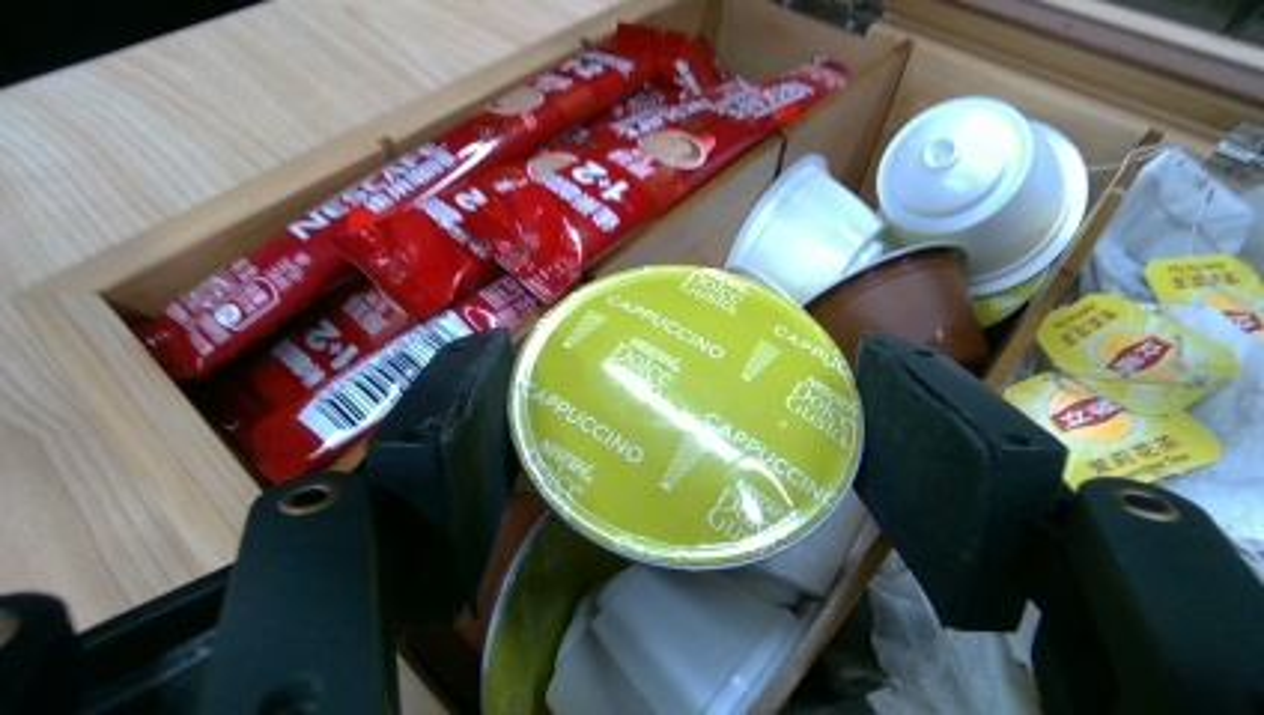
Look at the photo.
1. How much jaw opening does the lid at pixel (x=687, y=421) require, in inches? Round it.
2 inches
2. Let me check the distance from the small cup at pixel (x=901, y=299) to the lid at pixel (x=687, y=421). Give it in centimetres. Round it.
9 centimetres
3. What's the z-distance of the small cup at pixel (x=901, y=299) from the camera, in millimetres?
149 millimetres
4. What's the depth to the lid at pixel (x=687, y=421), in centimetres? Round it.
8 centimetres
